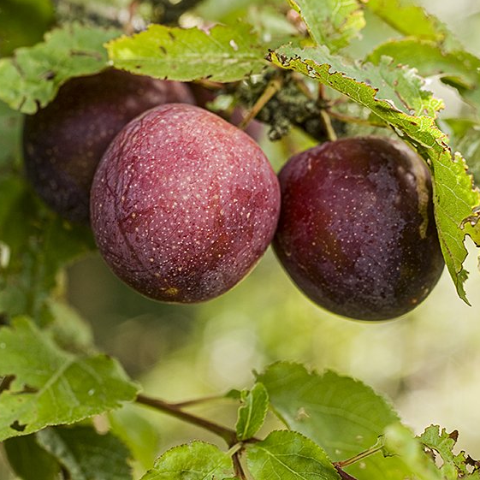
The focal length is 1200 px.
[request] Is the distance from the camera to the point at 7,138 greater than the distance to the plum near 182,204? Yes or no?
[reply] yes
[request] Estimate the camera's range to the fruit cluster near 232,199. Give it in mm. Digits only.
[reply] 253
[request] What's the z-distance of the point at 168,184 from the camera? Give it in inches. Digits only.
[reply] 9.9
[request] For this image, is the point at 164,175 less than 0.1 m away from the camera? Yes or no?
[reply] no
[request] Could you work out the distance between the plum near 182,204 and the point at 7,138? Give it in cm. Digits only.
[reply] 8.3
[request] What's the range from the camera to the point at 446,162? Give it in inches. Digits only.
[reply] 9.3
